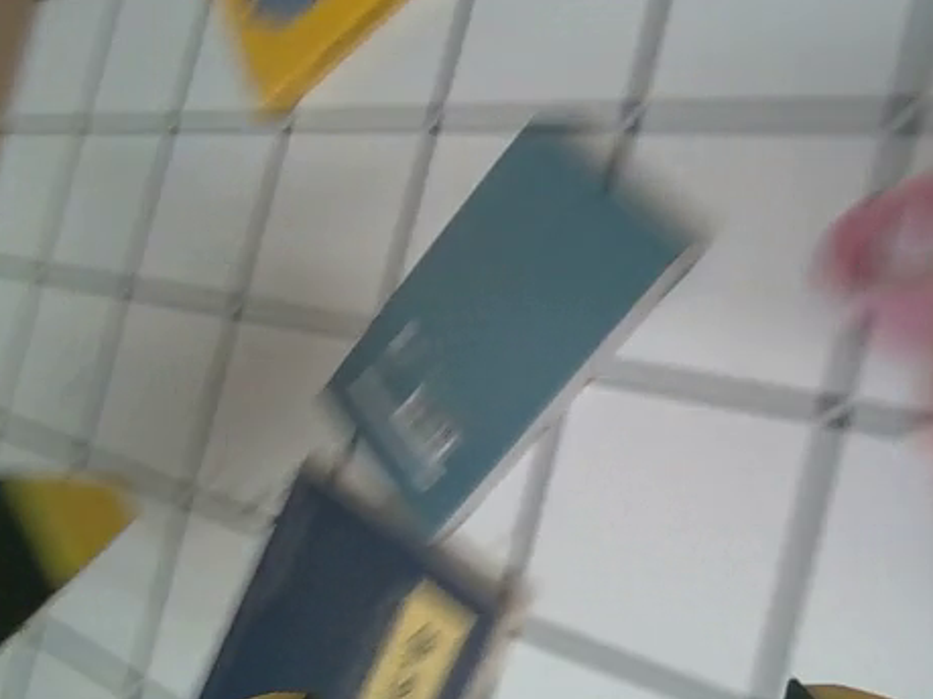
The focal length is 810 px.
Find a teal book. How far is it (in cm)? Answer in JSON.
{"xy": [555, 259], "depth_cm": 30.3}
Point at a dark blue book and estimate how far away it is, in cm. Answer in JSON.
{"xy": [356, 618], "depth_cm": 33.0}
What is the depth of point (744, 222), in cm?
28.3
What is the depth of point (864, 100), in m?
0.27
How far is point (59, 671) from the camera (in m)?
0.44
